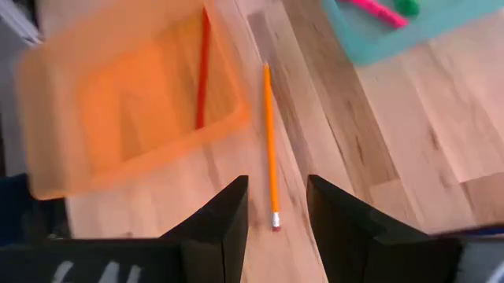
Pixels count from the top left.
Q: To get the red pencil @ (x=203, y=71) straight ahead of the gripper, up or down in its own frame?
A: up
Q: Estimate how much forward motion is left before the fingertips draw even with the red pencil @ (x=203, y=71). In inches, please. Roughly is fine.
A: 9
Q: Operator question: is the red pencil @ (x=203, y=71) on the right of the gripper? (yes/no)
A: no
